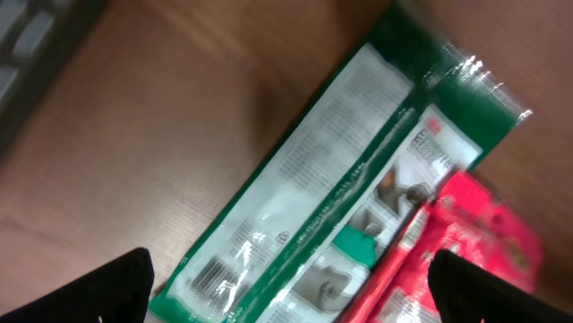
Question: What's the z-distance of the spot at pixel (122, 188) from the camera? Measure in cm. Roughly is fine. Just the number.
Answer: 22

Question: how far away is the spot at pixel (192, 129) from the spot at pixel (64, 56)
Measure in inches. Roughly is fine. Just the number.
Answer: 4

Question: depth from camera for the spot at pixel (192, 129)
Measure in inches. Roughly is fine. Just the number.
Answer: 9

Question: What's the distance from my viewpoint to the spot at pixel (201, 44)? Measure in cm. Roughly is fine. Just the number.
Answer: 22

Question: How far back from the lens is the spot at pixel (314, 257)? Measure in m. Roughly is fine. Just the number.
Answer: 0.22

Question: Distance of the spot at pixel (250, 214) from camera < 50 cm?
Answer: Yes

